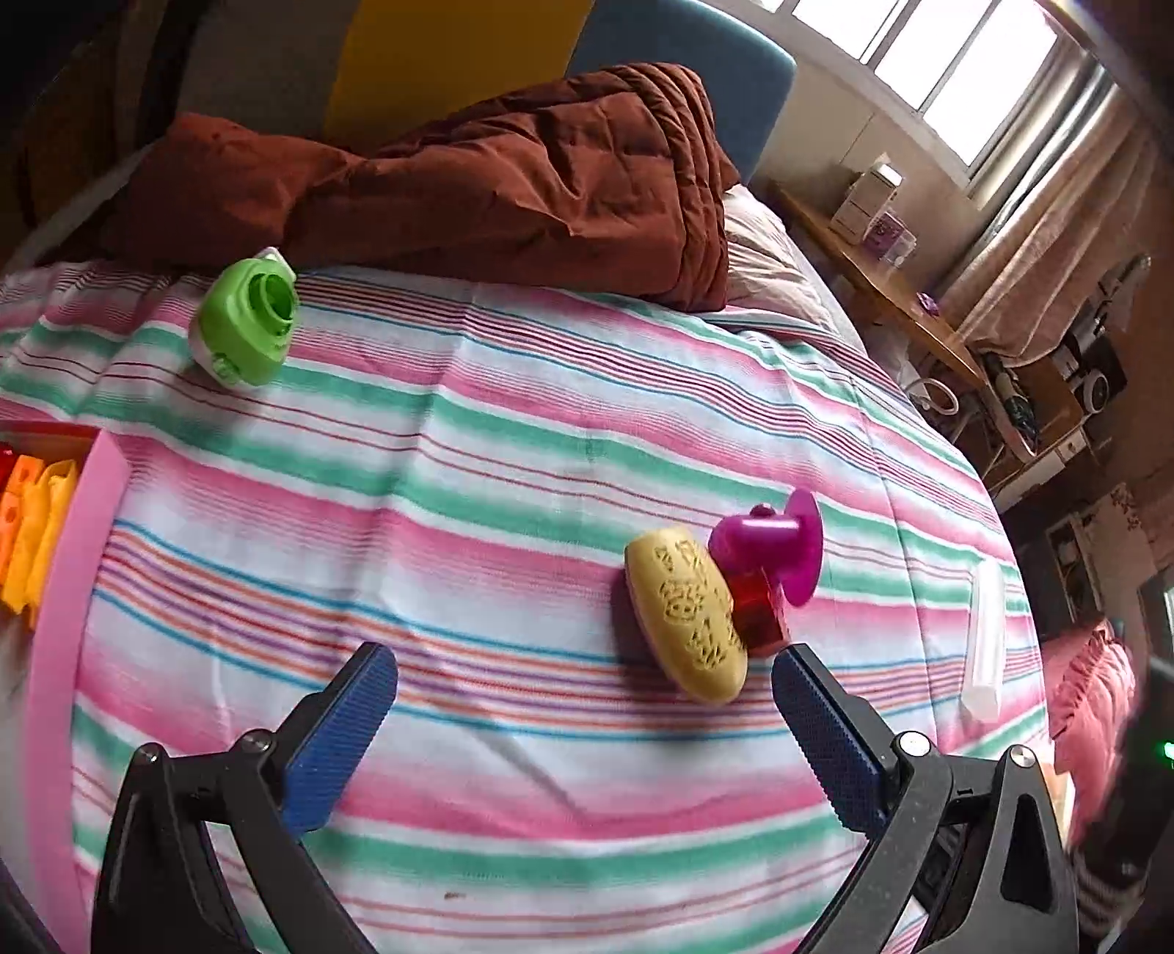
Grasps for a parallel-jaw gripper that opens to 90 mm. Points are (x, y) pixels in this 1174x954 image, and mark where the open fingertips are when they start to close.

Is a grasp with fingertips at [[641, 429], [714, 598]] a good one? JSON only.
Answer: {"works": false, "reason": "finger_hits_object"}

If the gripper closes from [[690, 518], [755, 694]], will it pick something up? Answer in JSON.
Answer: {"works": true}

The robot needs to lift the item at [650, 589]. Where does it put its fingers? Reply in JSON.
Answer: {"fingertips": [[686, 510], [763, 689]]}

